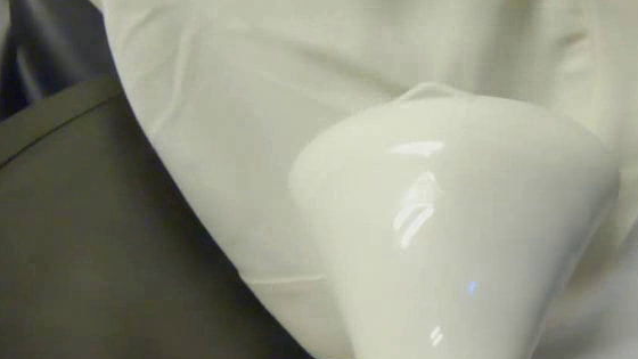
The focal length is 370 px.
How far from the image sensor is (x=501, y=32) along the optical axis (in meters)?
0.112

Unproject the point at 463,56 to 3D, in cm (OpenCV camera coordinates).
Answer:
(4.6, -5.1, 11.8)

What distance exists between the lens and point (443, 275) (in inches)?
3.75

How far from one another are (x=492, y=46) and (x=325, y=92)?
0.062 m

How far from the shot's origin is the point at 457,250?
3.78 inches

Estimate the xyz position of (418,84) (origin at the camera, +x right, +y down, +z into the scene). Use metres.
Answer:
(0.032, -0.039, 0.125)

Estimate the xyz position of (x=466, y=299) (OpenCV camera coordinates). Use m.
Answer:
(0.039, 0.037, 0.091)

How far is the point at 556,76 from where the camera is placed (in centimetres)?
11.2

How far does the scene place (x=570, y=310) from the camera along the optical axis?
5.24 inches

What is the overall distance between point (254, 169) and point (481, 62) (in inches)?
3.87

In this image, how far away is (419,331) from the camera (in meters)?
0.093

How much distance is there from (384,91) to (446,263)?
0.073m

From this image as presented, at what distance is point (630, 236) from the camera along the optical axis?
0.119 metres

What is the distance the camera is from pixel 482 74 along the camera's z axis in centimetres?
11.8

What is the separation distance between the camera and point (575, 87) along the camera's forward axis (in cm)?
10.9

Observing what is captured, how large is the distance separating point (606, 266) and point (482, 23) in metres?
0.131
